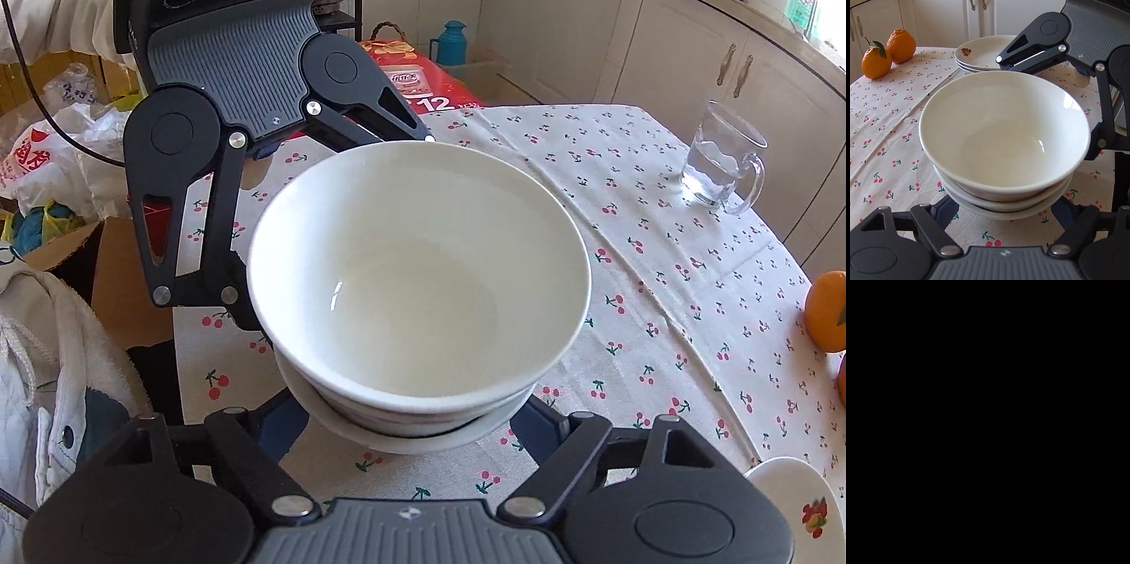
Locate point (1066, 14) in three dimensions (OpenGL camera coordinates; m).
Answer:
(0.069, 0.120, -0.138)

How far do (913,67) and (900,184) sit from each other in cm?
31.7

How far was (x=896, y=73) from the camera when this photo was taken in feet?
1.273

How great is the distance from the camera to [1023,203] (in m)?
0.095

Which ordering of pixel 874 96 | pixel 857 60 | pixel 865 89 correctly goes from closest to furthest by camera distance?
1. pixel 874 96
2. pixel 865 89
3. pixel 857 60

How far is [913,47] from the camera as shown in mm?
422

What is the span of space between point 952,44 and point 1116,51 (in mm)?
1144

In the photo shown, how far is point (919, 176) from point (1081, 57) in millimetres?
202

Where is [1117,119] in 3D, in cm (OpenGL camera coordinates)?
(75.9, 13.4, -93.5)

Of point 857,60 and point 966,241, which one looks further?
point 857,60

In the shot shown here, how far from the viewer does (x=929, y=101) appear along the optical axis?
0.402ft

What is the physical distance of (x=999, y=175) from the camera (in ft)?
0.443

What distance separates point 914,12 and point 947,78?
106.0 cm

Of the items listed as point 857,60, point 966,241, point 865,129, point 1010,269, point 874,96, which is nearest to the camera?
point 1010,269

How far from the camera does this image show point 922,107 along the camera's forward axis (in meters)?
0.285

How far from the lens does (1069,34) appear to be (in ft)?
0.460

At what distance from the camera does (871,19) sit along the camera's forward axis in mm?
817

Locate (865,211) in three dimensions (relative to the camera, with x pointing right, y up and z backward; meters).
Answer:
(-0.144, -0.077, -0.169)

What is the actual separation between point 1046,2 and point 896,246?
3.194ft

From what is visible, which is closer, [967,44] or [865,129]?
[865,129]

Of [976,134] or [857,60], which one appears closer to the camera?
[976,134]

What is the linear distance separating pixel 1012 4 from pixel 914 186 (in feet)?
3.072

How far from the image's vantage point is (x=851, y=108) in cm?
30.5
